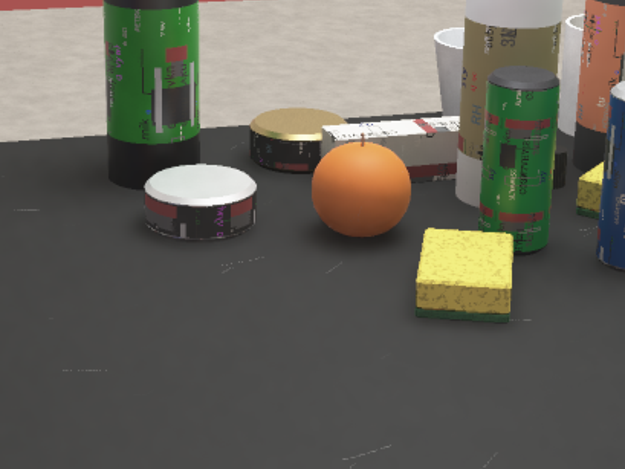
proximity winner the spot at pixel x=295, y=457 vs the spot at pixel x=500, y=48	the spot at pixel x=295, y=457
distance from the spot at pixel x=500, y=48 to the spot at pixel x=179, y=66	255 millimetres
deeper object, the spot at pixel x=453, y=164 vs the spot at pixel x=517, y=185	the spot at pixel x=453, y=164
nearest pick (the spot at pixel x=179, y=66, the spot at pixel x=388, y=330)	the spot at pixel x=388, y=330
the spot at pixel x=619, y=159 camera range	1088 millimetres
